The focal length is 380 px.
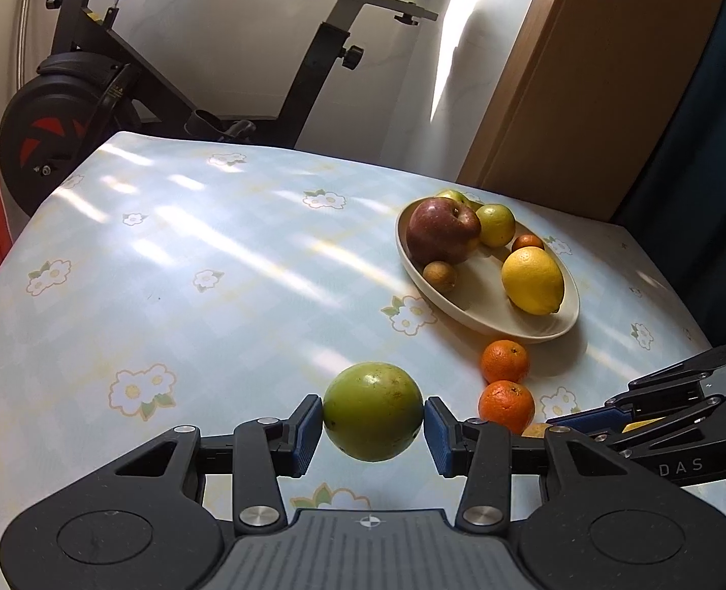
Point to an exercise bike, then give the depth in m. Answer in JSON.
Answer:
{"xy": [99, 102], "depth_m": 0.583}

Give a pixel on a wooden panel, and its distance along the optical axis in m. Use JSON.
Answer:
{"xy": [580, 87], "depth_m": 0.430}

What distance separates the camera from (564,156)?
0.522 meters

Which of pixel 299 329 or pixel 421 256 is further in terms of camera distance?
pixel 421 256

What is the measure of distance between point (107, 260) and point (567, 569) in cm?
34.1

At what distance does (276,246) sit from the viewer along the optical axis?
1.063ft

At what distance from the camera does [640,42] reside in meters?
0.359

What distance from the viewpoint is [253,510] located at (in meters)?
0.061

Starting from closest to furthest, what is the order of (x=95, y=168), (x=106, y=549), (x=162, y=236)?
(x=106, y=549)
(x=162, y=236)
(x=95, y=168)

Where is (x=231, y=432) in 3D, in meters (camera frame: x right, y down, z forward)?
(-0.077, 0.079, 0.203)

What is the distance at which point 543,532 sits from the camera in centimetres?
5.0

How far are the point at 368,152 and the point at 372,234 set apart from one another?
0.858 m

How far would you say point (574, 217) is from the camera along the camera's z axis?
55.9 cm

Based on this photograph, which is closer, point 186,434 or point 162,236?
point 186,434

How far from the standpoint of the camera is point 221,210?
34.3cm

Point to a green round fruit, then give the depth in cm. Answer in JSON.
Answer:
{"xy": [373, 411], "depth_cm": 13.6}

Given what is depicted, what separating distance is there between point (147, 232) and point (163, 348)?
131 mm

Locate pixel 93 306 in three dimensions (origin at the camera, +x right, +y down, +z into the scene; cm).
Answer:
(-20.1, 0.6, 23.2)

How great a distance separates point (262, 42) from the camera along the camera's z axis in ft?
2.755

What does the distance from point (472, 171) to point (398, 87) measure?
1.928 ft
